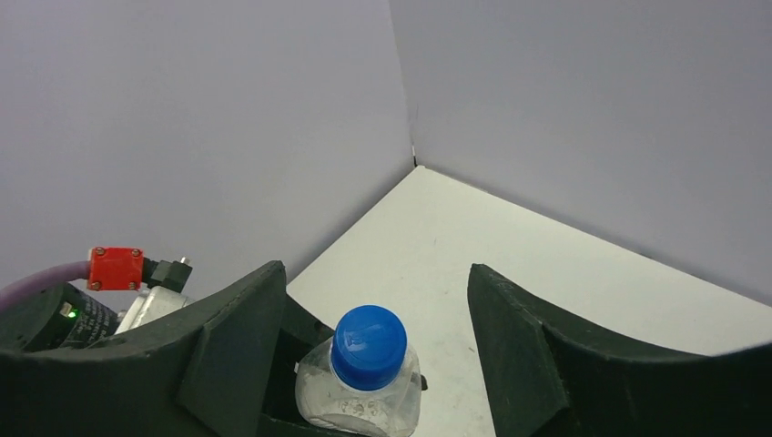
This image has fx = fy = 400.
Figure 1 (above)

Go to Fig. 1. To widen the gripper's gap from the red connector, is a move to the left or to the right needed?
Right
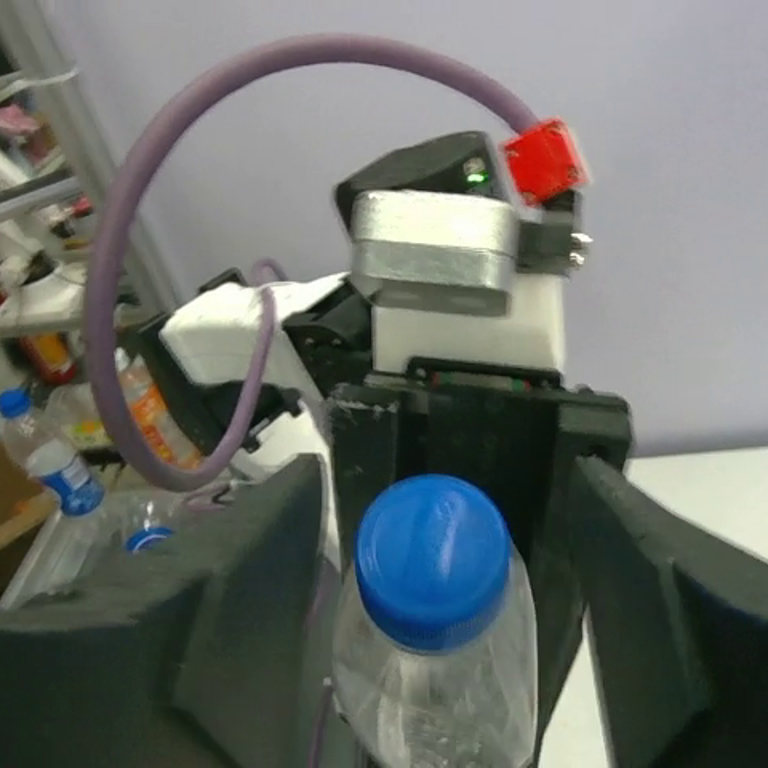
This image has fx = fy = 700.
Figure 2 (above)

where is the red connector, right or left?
Right
